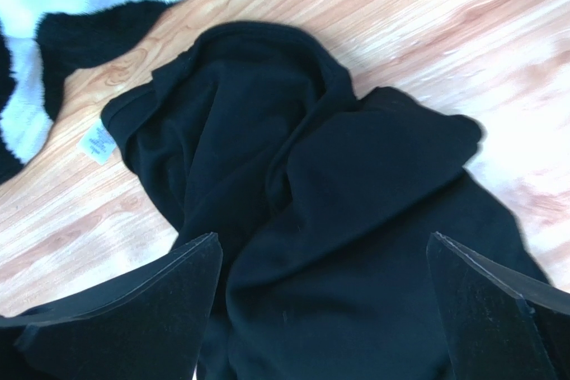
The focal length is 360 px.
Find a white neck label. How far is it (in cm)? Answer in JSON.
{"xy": [97, 145], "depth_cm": 28.0}
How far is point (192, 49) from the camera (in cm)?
25.6
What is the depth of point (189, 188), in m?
0.26
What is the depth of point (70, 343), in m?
0.06
